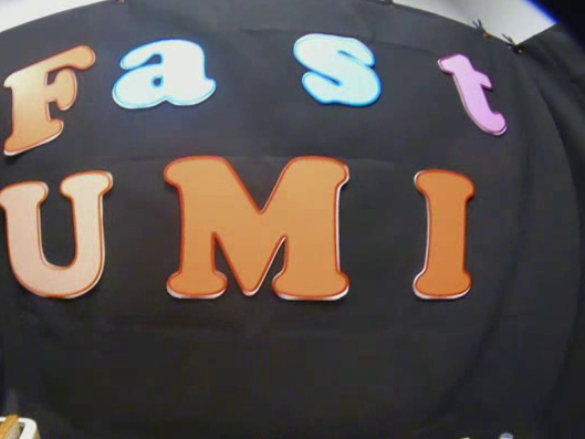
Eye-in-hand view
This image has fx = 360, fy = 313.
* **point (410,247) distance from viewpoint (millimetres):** 720
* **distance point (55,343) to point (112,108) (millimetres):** 623
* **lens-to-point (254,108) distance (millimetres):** 694
